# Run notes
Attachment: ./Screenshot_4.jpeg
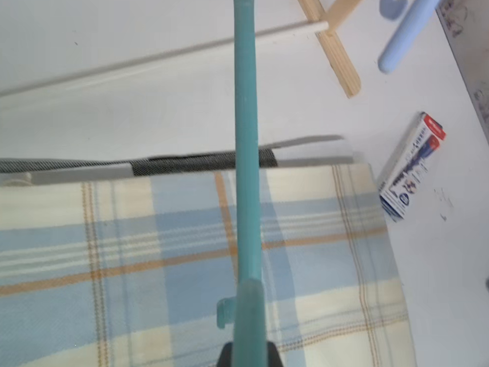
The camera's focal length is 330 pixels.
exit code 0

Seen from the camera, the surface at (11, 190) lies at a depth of 29.7 centimeters.
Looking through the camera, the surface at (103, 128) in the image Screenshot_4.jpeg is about 37.6 centimeters away.
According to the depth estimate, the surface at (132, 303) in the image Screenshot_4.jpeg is 32.0 centimeters from the camera.
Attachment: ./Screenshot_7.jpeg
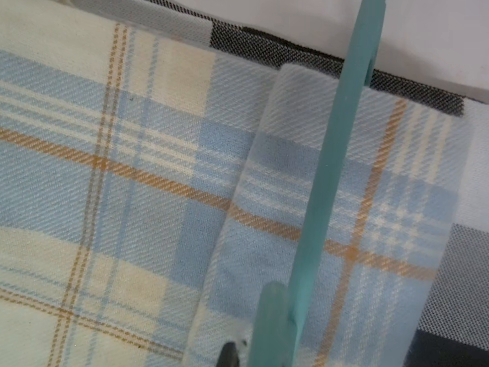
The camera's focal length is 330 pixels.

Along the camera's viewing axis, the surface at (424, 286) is 20.1 centimeters out.
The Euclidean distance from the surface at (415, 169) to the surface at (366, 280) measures 6.8 centimeters.
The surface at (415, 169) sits 19.4 centimeters from the camera.
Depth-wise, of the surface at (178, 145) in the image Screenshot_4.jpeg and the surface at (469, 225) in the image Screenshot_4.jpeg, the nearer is the surface at (178, 145) in the image Screenshot_4.jpeg.
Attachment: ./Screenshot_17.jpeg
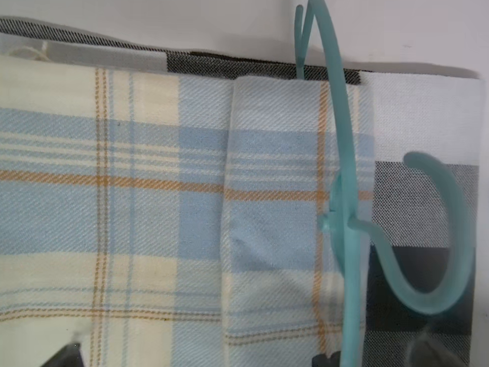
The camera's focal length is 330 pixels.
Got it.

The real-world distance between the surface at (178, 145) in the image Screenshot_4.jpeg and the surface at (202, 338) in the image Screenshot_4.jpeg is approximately 20.0 centimeters.
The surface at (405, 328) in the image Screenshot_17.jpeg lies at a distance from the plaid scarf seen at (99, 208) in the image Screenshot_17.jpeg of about 29.0 centimeters.
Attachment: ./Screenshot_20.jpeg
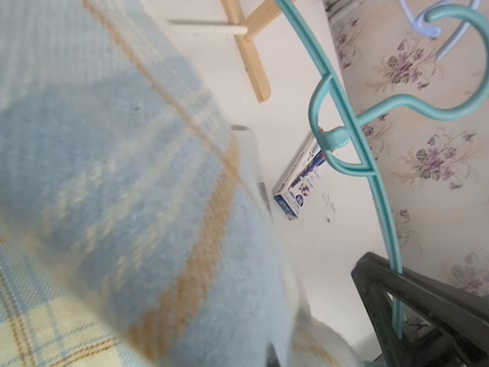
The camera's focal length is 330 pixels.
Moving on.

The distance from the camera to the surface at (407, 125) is 74.3 centimeters.
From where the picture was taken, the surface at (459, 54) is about 65.4 centimeters away.
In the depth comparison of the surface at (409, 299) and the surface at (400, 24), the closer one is the surface at (409, 299).
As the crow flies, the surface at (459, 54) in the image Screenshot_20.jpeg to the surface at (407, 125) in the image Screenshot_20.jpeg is 16.4 centimeters.
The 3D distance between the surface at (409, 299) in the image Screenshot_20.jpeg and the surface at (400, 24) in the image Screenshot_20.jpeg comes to 70.9 centimeters.
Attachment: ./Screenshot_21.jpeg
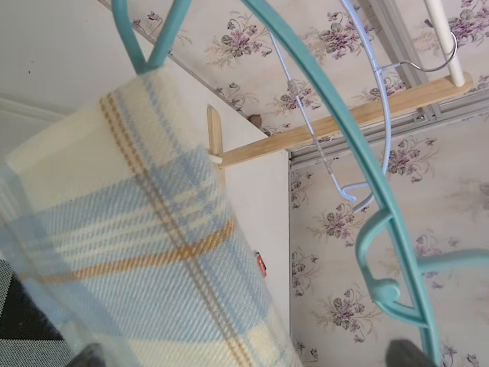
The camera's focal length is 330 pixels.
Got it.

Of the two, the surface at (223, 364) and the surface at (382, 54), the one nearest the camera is the surface at (223, 364).
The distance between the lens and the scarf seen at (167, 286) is 17.5 centimeters.
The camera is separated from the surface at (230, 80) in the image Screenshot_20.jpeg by 51.5 centimeters.
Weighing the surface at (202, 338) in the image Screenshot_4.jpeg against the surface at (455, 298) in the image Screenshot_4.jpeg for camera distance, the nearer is the surface at (202, 338) in the image Screenshot_4.jpeg.
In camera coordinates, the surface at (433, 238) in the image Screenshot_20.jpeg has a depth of 72.1 centimeters.
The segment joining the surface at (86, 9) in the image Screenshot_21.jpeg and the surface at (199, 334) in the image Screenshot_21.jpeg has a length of 53.4 centimeters.
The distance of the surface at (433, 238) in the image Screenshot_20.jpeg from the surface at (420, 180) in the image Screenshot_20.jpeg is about 12.0 centimeters.
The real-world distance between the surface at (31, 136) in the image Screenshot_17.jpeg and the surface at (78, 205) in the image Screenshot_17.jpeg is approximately 5.8 centimeters.
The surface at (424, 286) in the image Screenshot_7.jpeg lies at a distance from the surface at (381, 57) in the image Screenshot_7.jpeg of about 14.1 centimeters.
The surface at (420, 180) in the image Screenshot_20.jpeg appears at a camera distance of 73.0 centimeters.
